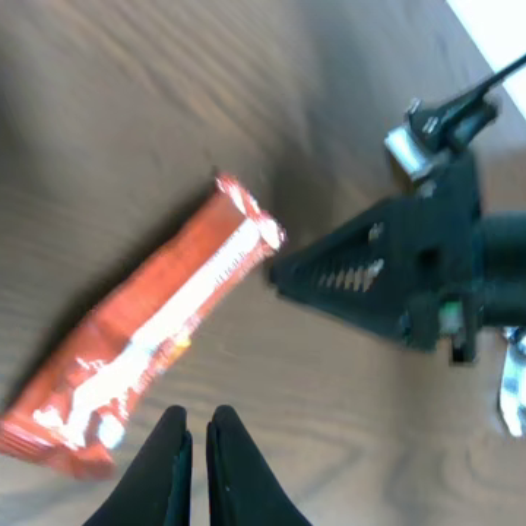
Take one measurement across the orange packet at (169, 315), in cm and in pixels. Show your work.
True size ~ 16.3 cm
Opposite edges: (38, 462), (263, 212)
Size in the image = sqrt((263 - 38)**2 + (462 - 212)**2) = 336 px
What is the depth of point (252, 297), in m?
0.287
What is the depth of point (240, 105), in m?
0.296
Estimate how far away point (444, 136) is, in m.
0.250
